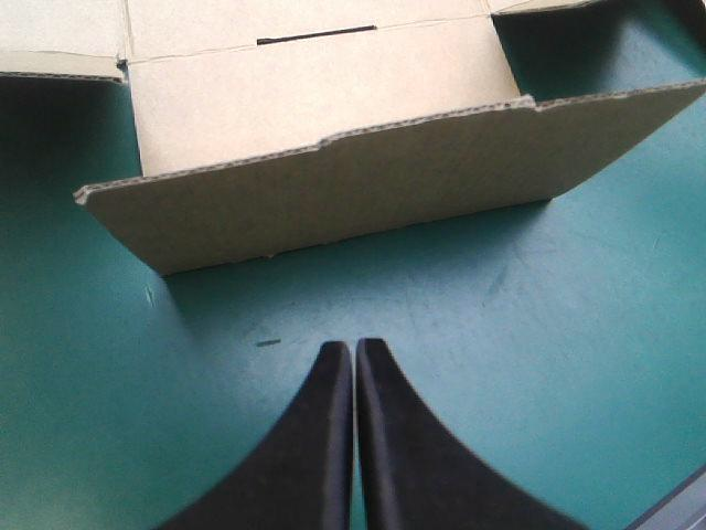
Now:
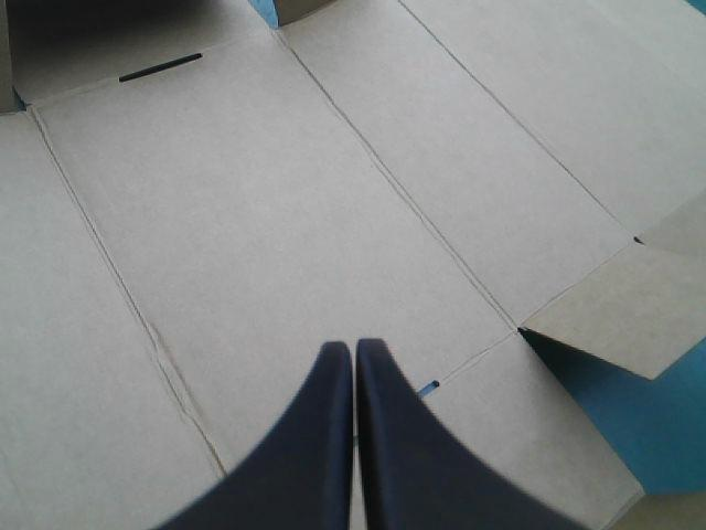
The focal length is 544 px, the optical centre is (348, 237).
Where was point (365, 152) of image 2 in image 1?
out of view
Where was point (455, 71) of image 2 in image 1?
out of view
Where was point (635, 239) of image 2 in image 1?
out of view
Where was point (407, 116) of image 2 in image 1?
out of view
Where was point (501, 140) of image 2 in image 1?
out of view
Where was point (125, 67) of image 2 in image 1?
out of view
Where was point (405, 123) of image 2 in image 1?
out of view
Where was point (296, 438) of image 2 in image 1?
on the gripper
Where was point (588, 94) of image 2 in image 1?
out of view
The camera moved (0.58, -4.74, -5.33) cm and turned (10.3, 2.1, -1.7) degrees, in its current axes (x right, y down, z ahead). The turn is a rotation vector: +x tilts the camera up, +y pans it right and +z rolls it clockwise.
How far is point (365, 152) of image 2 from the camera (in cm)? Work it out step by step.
Match in image 1: out of view, so can't triangulate
Estimated depth ≈ 37.5 cm
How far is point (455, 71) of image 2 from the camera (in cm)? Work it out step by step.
Match in image 1: out of view, so can't triangulate
Estimated depth ≈ 42.4 cm
